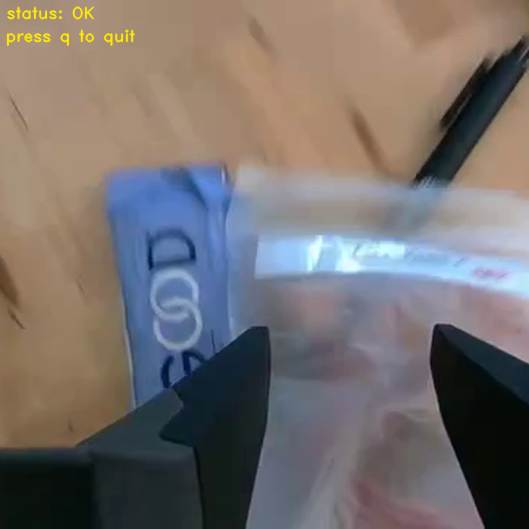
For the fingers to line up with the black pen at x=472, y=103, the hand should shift four centimetres right.
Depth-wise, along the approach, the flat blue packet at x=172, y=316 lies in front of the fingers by two centimetres.
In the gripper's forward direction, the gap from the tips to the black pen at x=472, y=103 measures six centimetres.
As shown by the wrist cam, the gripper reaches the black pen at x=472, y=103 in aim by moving up.
